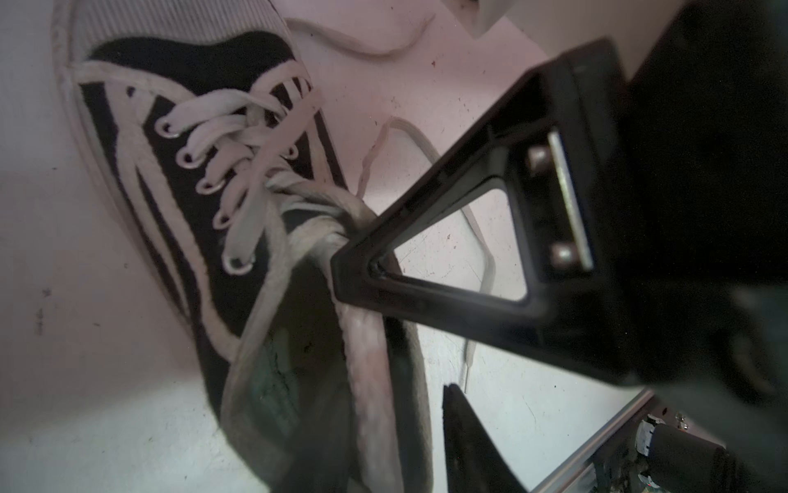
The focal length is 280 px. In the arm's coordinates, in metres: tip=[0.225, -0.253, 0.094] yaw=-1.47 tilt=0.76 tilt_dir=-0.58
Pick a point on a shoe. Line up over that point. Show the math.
Shoe: at (190, 95)
Spot straight below the gripper: (325, 345)
Error right in the picture ≈ -0.068 m
Error up in the picture ≈ 0.109 m
Picture right, in the arm's axes = (cos(yaw), sin(yaw)) = (cos(-1.47), sin(-1.47)) = (0.101, -0.995)
Picture up, in the arm's axes = (-sin(yaw), cos(yaw)) = (0.995, 0.101)
Move = error right × picture right + error up × picture up = -0.068 × (0.101, -0.995) + 0.109 × (0.995, 0.101) = (0.102, 0.079) m
New position = tip + move = (0.225, -0.253) + (0.102, 0.079) = (0.327, -0.174) m
Length of the move = √(0.102² + 0.079²) = 0.129 m
Lined up already (within 0.02 m)? 0.129 ≥ 0.02, so no
